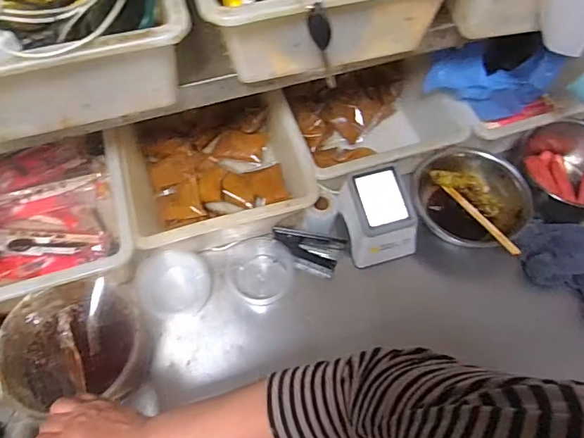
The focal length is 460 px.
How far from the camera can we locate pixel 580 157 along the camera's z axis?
31.51 inches

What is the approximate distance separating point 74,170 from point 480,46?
70.8cm

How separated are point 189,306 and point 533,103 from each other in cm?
68.7

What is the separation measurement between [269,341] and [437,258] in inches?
12.30

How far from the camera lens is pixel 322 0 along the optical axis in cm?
43.0

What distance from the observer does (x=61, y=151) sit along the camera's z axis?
0.802 meters

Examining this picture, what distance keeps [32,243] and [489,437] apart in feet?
2.387

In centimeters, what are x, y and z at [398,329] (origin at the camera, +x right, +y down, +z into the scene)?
(17.5, 18.2, 76.0)

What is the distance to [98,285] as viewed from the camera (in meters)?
0.623

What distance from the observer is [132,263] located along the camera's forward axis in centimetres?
72.8

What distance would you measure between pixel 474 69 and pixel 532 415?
2.000ft

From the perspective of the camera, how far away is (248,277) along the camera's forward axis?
0.733 meters

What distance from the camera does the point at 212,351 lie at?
67.6 centimetres

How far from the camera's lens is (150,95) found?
0.489 meters

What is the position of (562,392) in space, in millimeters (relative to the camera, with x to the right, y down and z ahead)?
(146, 94, 251)

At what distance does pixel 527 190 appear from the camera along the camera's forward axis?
0.741m

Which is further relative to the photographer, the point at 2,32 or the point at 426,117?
the point at 426,117

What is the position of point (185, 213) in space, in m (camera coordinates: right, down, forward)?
(-0.171, -0.010, 0.741)

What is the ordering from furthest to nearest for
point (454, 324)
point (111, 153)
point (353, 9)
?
point (454, 324), point (111, 153), point (353, 9)

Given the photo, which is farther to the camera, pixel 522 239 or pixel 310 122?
pixel 310 122

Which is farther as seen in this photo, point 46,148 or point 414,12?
point 46,148

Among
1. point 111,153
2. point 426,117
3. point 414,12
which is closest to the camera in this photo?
point 414,12

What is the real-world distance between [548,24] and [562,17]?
0.050 feet
